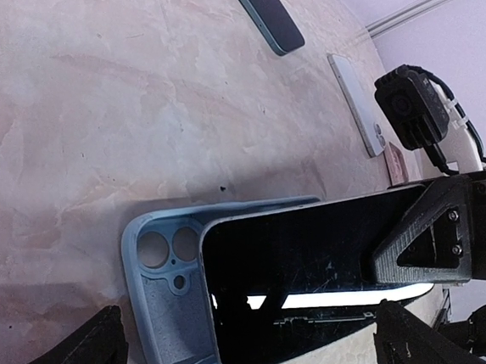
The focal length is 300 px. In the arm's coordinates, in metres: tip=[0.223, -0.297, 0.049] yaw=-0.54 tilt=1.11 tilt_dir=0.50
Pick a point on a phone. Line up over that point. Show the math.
Phone: pixel (313, 260)
Going straight down, the gripper lands at: (213, 321)
Error right in the image ≈ 0.037 m
Error up in the image ≈ 0.024 m
Image right, in the arm's axes = (cos(yaw), sin(yaw)) = (cos(-0.54), sin(-0.54)) = (0.858, -0.514)
Image up, in the arm's axes = (-sin(yaw), cos(yaw)) = (0.514, 0.858)
Move = error right × image right + error up × image up = 0.037 × (0.858, -0.514) + 0.024 × (0.514, 0.858) = (0.044, 0.002) m
New position = tip + move = (0.223, -0.297) + (0.044, 0.002) = (0.267, -0.295) m
Distance to move = √(0.044² + 0.002²) = 0.044 m
Already lined up (within 0.02 m)? 0.044 ≥ 0.02, so no
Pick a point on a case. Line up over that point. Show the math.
Case: pixel (156, 311)
Going straight down, the gripper lands at: (213, 321)
Error right in the image ≈ -0.013 m
Error up in the image ≈ 0.003 m
Image right, in the arm's axes = (cos(yaw), sin(yaw)) = (cos(-0.54), sin(-0.54)) = (0.858, -0.514)
Image up, in the arm's axes = (-sin(yaw), cos(yaw)) = (0.514, 0.858)
Move = error right × image right + error up × image up = -0.013 × (0.858, -0.514) + 0.003 × (0.514, 0.858) = (-0.010, 0.009) m
New position = tip + move = (0.223, -0.297) + (-0.010, 0.009) = (0.213, -0.288) m
Distance to move = √((-0.010)² + 0.009²) = 0.013 m
Already lined up (within 0.02 m)? 0.013 < 0.02, so yes
